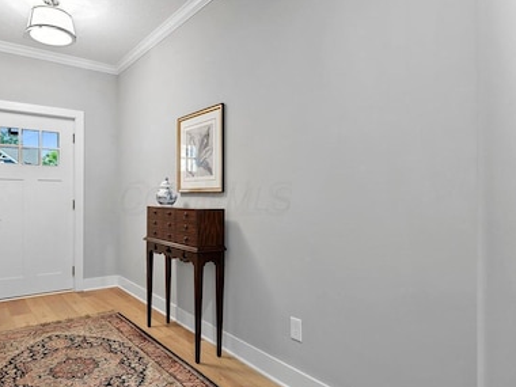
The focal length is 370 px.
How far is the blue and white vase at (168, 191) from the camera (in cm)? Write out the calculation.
Opposite edges: (166, 177), (166, 205)
Actual size ≈ 23.7 cm
Size in the image = 205 - 177 = 28 px
Distance from the camera = focal length · actual size / size in the image = 370 · 23.7 / 28 = 313.2 cm
